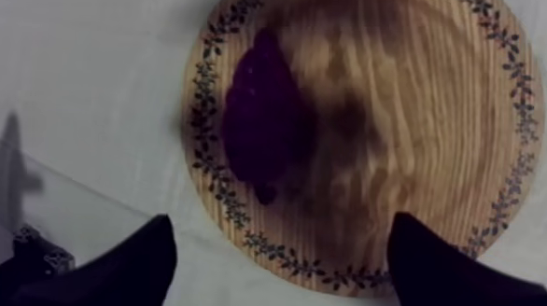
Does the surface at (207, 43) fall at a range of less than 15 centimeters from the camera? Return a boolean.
false
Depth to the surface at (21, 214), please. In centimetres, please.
I'd estimate 39.0 centimeters.
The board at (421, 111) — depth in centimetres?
Roughly 26.9 centimeters.
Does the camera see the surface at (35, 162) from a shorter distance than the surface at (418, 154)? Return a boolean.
false
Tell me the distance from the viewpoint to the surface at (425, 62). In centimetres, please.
Approximately 26.3 centimeters.
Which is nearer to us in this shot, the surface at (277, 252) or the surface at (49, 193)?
The surface at (277, 252), by the look of it.
